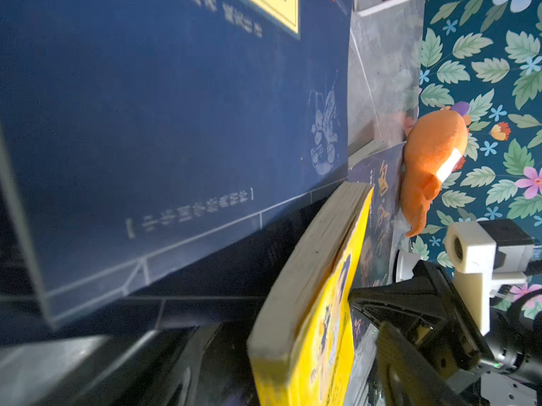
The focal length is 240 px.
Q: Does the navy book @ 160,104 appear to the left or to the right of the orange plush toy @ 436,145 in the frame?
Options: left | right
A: left
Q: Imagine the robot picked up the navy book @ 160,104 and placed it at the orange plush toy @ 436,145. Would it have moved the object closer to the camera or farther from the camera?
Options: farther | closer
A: farther
